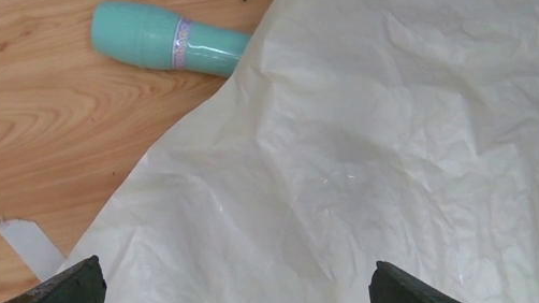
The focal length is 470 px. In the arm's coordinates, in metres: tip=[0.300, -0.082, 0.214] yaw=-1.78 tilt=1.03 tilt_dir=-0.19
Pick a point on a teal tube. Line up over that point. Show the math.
Teal tube: at (143, 33)
Spot straight below the gripper: (244, 273)
Offset right in the image ≈ -0.072 m
Offset up in the image ≈ 0.168 m
Image right, in the arm's axes = (cos(yaw), sin(yaw)) = (cos(-1.78), sin(-1.78)) = (-0.208, -0.978)
Image up, in the arm's axes = (-sin(yaw), cos(yaw)) = (0.978, -0.208)
Move = offset right × image right + offset up × image up = -0.072 × (-0.208, -0.978) + 0.168 × (0.978, -0.208) = (0.179, 0.035) m
Target = tip + move = (0.300, -0.082) + (0.179, 0.035) = (0.479, -0.047) m
Length of the move = √(0.179² + 0.035²) = 0.182 m
Already lined up (within 0.02 m)? 0.182 ≥ 0.02, so no
